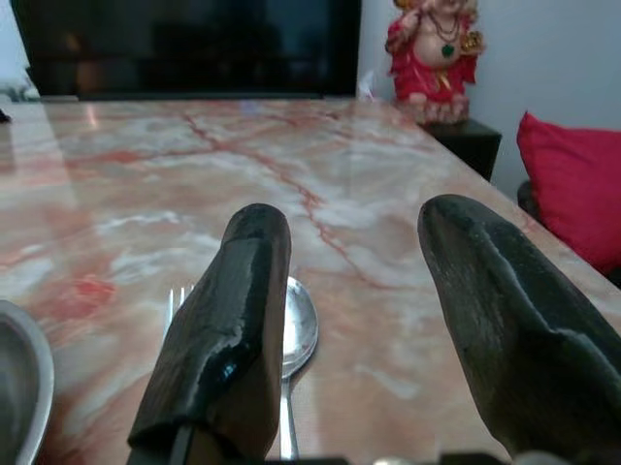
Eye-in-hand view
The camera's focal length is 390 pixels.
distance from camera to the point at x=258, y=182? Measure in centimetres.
37.7 centimetres
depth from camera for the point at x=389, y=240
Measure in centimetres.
27.8 centimetres
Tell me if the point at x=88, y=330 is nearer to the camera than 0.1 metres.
no
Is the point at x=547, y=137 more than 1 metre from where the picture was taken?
no
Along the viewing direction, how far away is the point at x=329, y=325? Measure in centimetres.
20.1 centimetres
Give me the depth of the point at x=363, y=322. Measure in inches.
8.0 inches
